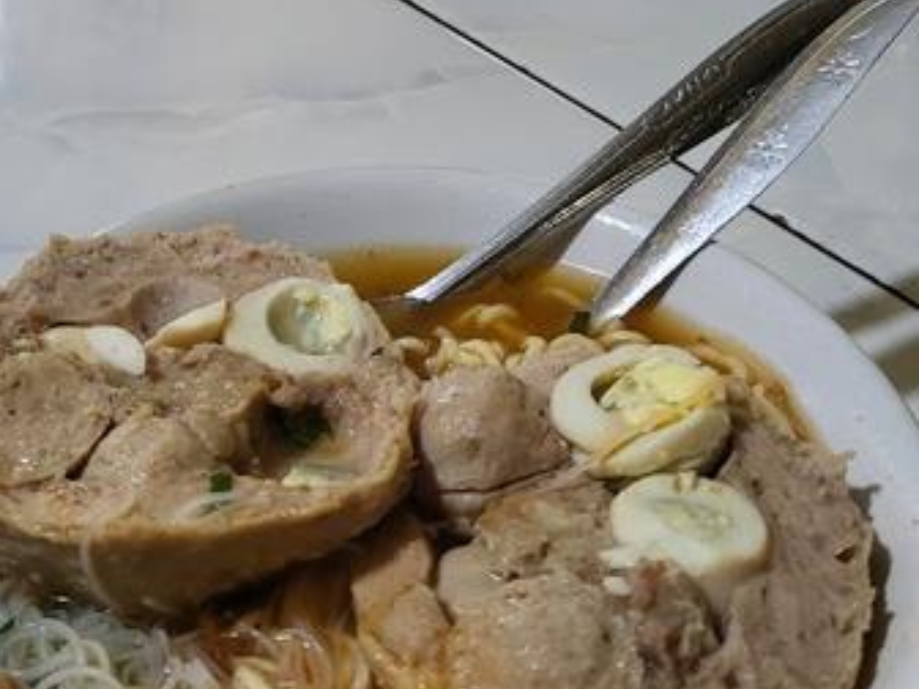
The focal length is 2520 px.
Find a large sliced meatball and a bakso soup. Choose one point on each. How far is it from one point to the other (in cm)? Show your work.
Large sliced meatball: at (630, 635), depth ≈ 41.9 cm
Bakso soup: at (381, 581), depth ≈ 44.0 cm
Offset in the image plane ≈ 4.2 cm
Depth offset = 44.0 − 41.9 = 2.1 cm
Total distance = √(offset in the image plane² + depth offset²) = √(4.2² + 2.1²) = 4.7 cm
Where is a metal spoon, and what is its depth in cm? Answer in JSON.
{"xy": [641, 143], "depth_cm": 55.6}
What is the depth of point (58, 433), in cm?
45.3
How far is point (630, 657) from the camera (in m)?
0.415
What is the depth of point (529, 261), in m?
0.532
